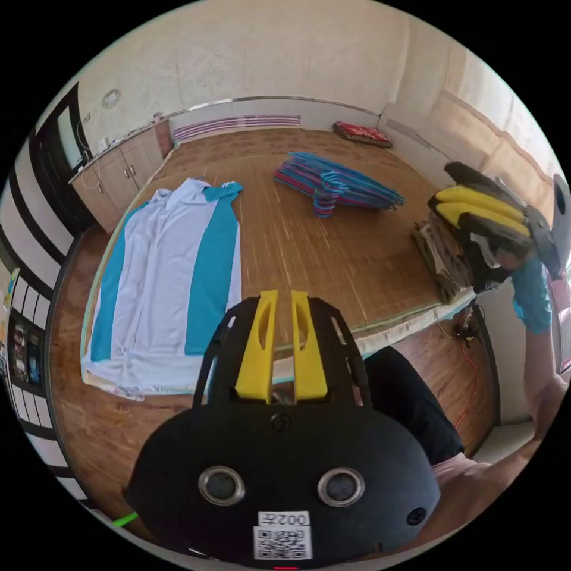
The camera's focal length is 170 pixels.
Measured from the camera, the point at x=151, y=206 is 54.5 centimetres away.
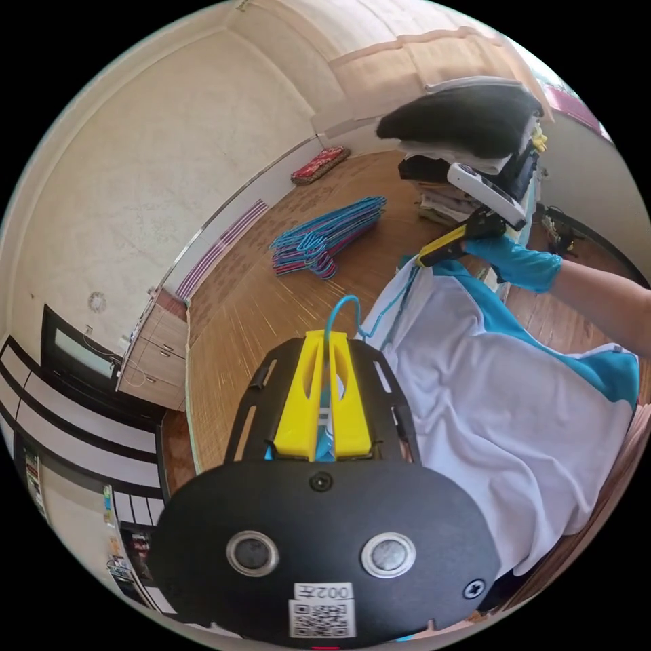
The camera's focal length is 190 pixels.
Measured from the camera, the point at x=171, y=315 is 129.3 centimetres away.
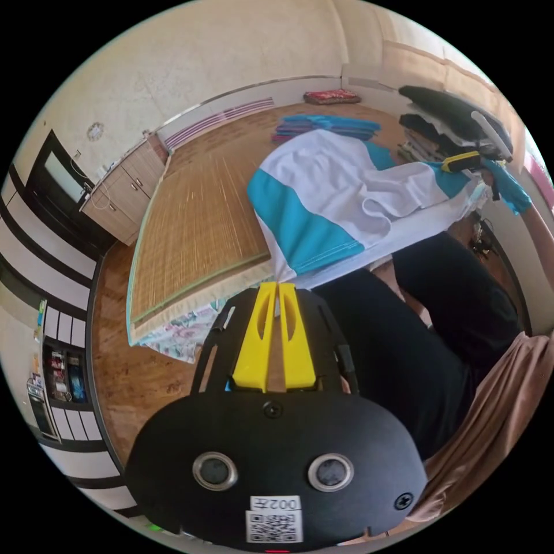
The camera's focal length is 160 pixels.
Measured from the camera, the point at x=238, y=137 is 82.5 centimetres away.
